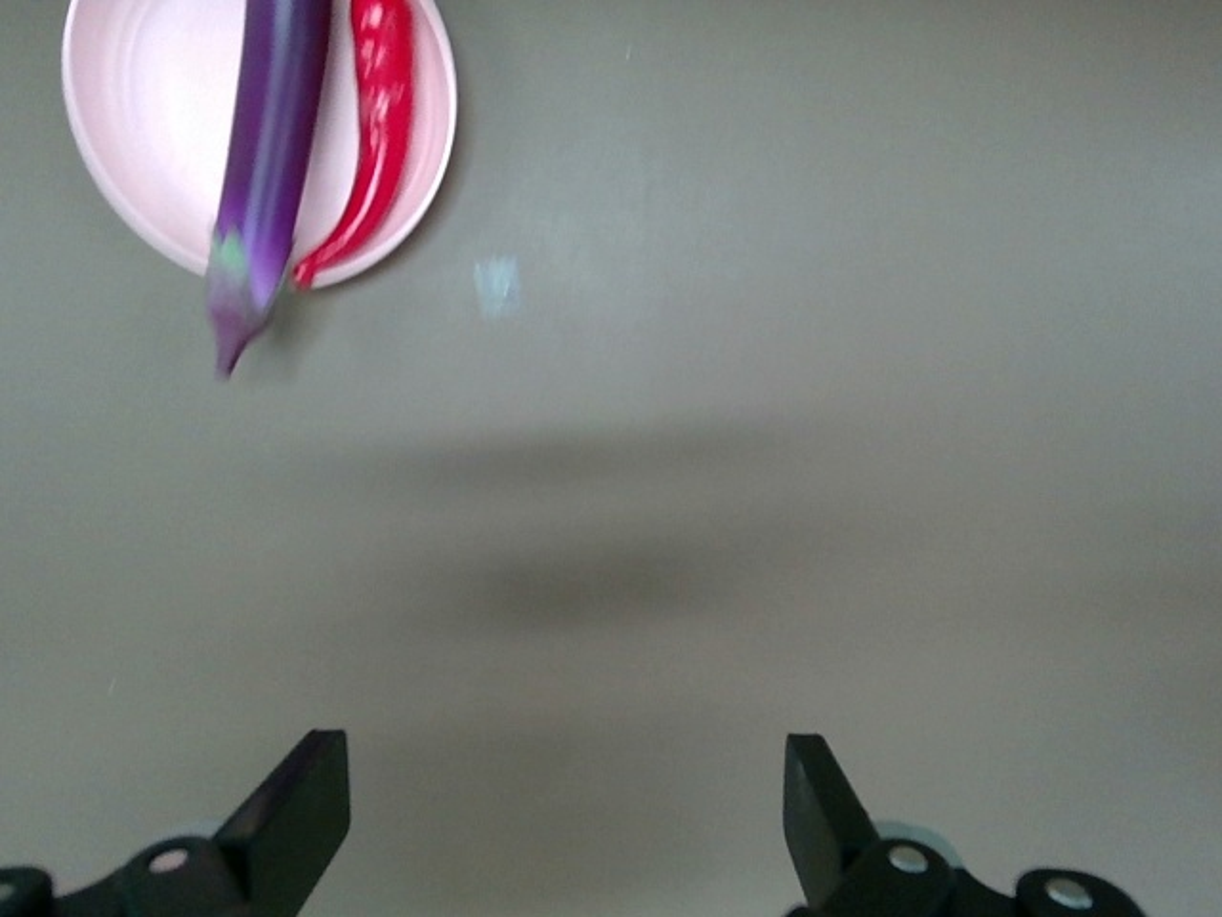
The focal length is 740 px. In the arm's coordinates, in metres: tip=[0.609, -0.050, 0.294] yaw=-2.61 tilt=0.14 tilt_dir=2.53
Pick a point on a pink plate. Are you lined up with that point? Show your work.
Pink plate: pixel (149, 65)
Spot straight below the gripper: (572, 466)
Gap right in the picture ≈ -0.221 m
Gap up in the picture ≈ 0.230 m
Picture right, in the arm's axes = (cos(yaw), sin(yaw)) = (cos(-2.61), sin(-2.61)) = (-0.862, -0.507)
Picture up, in the arm's axes = (-sin(yaw), cos(yaw)) = (0.507, -0.862)
Move = gap right × picture right + gap up × picture up = -0.221 × (-0.862, -0.507) + 0.230 × (0.507, -0.862) = (0.307, -0.086) m
New position = tip + move = (0.609, -0.050) + (0.307, -0.086) = (0.916, -0.136) m
Length of the move = √(0.307² + (-0.086)²) = 0.319 m
Lined up (within 0.02 m)? 0.319 ≥ 0.02, so no
